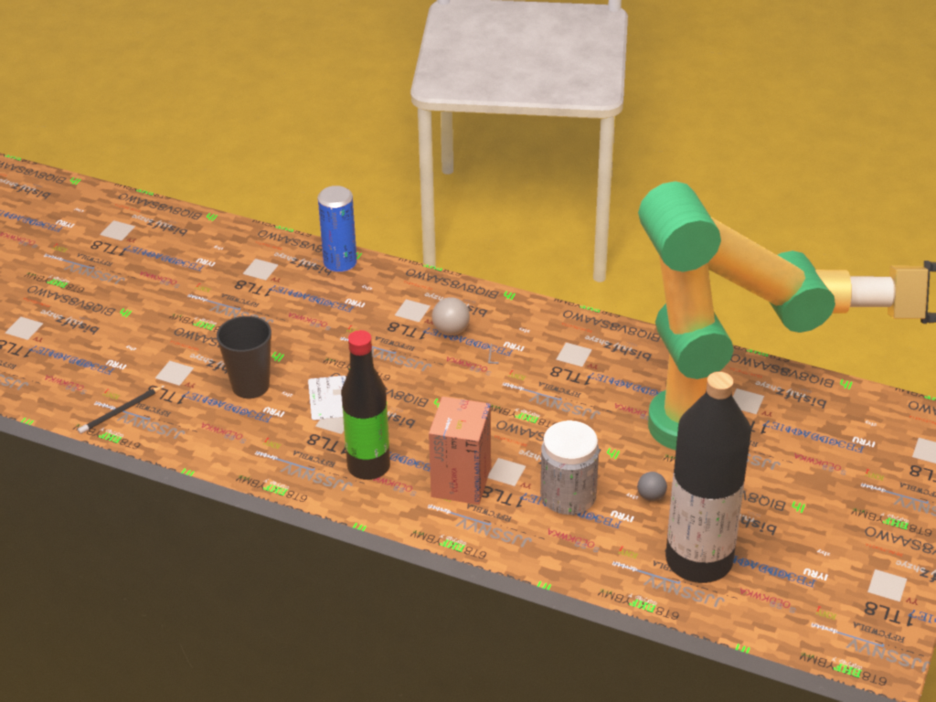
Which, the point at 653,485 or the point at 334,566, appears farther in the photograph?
the point at 653,485

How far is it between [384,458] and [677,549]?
1.386ft

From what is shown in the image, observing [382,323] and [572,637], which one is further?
[382,323]

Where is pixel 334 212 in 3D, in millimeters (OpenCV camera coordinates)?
(-203, -210, 2567)

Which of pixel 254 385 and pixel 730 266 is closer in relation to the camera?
pixel 730 266

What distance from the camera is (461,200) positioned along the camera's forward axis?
13.080 feet

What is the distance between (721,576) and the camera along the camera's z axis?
7.109 feet

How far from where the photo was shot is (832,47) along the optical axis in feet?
14.701

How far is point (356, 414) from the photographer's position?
2.230 m

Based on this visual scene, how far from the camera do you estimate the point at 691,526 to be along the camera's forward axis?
210.2 centimetres

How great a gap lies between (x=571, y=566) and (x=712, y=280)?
5.495 feet

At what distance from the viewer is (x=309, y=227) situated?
3916 mm

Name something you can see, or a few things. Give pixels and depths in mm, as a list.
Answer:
- jar [569,468]: 2193 mm
- card [325,397]: 2434 mm

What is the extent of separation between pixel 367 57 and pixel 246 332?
2174mm

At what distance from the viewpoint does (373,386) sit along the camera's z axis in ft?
7.262

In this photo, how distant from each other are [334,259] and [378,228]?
128.8 cm

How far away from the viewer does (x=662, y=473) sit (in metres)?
2.312

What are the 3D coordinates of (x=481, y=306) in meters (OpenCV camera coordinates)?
(0.020, -0.068, 2.583)
